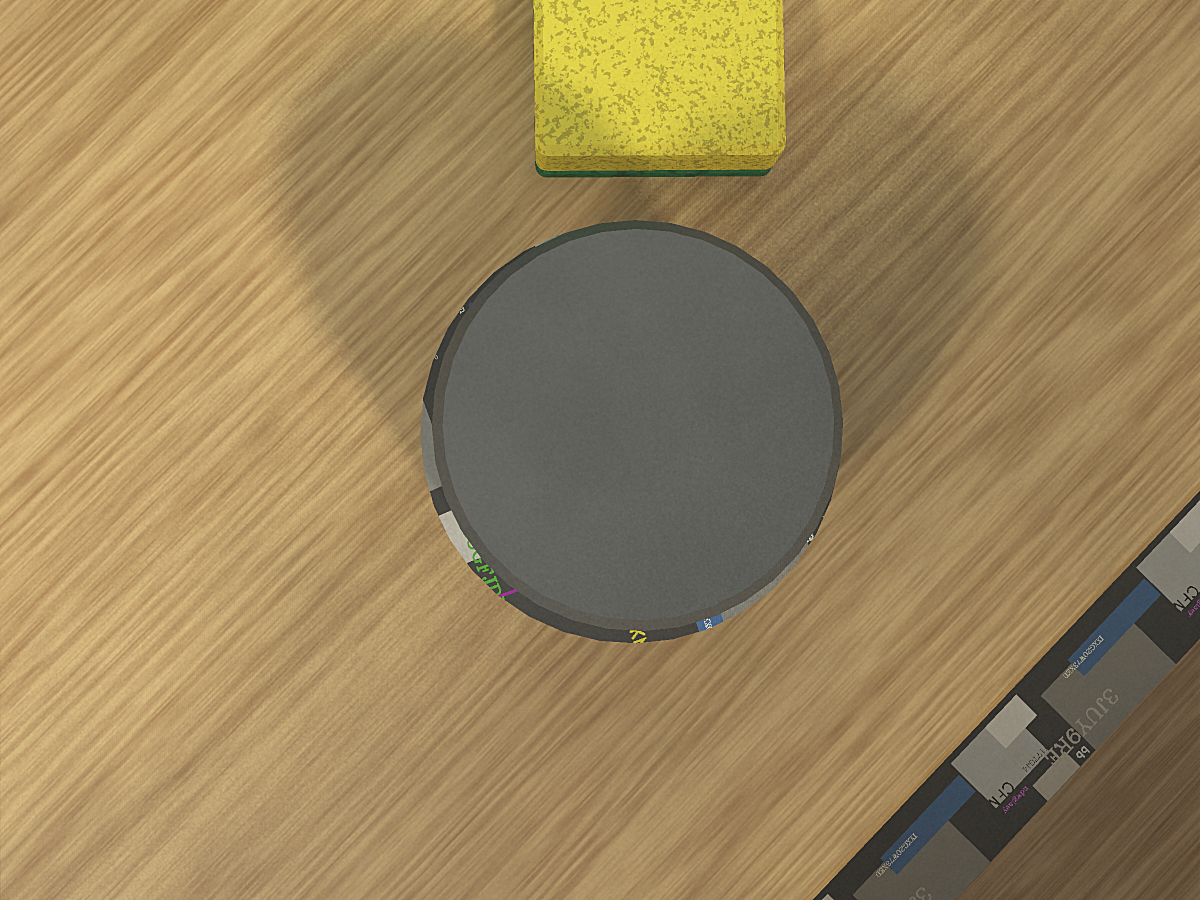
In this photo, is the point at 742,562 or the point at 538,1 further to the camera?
the point at 538,1

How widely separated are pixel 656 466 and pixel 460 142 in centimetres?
13.1

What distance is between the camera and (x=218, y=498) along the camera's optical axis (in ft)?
1.252

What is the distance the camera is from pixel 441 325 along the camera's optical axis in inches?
15.21

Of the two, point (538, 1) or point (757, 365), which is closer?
point (757, 365)

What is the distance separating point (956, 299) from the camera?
39.2 cm

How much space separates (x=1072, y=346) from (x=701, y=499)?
0.143 metres

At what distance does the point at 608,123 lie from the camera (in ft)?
1.201

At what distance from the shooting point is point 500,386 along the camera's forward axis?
29.1 cm

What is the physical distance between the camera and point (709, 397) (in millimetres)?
292

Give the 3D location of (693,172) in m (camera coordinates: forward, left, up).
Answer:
(0.386, -0.022, 0.065)

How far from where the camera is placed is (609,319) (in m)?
0.292

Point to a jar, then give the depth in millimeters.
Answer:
[632, 431], 291 millimeters

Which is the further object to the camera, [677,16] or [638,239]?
[677,16]

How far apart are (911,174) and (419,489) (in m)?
0.140

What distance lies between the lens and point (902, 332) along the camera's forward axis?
0.391m

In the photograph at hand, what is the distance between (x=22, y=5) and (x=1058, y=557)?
0.278 metres

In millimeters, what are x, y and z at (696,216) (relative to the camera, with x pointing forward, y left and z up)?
(391, -23, 56)
